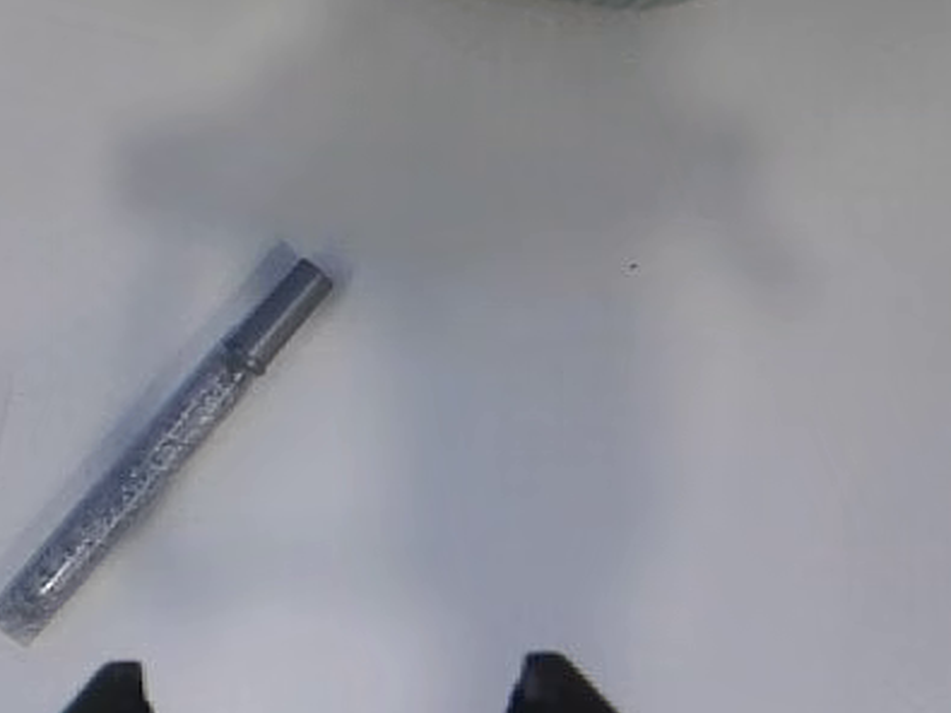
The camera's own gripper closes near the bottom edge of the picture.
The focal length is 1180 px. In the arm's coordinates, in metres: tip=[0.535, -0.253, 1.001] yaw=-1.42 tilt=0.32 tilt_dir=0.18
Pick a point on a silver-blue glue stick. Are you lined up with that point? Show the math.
Silver-blue glue stick: pixel (167, 444)
Going straight down, the gripper lands at: (316, 455)
Offset right in the image: about -0.040 m
Offset up in the image: about 0.004 m
Image right, in the arm's axes = (cos(yaw), sin(yaw)) = (cos(-1.42), sin(-1.42)) = (0.150, -0.989)
Image up, in the arm's axes = (-sin(yaw), cos(yaw)) = (0.989, 0.150)
Move = offset right * image right + offset up * image up = -0.040 * (0.150, -0.989) + 0.004 * (0.989, 0.150) = (-0.002, 0.040) m
Goal = tip + move = (0.535, -0.253) + (-0.002, 0.040) = (0.533, -0.213) m
Distance to move = sqrt((-0.002)^2 + 0.040^2) = 0.040 m
Lined up (within 0.02 m)? 0.040 >= 0.02, so no
